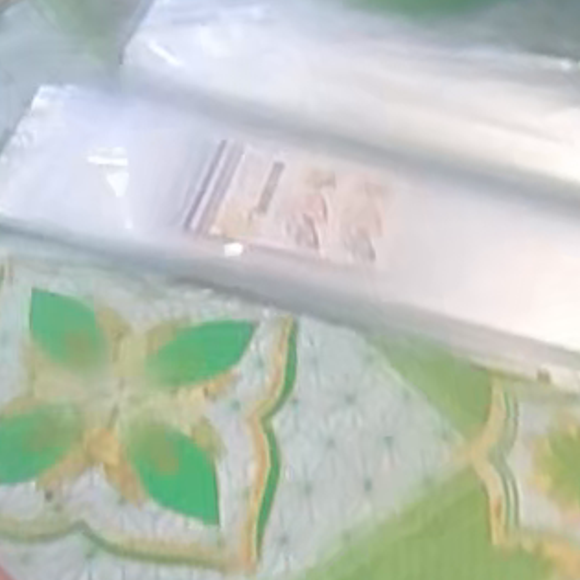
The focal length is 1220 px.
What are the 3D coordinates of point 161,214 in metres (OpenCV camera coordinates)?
(-0.064, -0.037, 0.600)

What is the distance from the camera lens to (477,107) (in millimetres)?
640

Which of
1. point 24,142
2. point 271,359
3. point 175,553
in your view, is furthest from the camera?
point 24,142

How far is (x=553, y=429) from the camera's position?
554mm

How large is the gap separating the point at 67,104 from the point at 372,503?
282mm

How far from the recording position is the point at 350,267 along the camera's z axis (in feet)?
1.941

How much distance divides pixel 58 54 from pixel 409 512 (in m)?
0.334

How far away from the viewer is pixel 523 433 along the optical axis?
55.0 centimetres

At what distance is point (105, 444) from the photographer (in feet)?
1.736

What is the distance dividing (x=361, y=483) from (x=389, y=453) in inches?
0.79

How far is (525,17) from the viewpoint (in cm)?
73.6

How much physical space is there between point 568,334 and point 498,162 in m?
0.103

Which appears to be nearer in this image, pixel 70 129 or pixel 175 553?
pixel 175 553

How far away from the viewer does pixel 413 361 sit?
22.52 inches

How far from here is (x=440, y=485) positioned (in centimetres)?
53.1

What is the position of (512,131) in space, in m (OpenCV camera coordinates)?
(0.116, -0.083, 0.636)

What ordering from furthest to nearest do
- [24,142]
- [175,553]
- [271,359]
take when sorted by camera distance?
1. [24,142]
2. [271,359]
3. [175,553]

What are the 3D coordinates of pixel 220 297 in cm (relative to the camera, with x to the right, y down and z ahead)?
(-3.4, 0.3, 58.6)

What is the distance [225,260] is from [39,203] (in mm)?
101

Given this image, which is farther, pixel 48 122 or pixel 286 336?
pixel 48 122

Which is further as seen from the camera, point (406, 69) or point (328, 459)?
point (406, 69)

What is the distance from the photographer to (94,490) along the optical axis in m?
0.515

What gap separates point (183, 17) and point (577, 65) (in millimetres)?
221
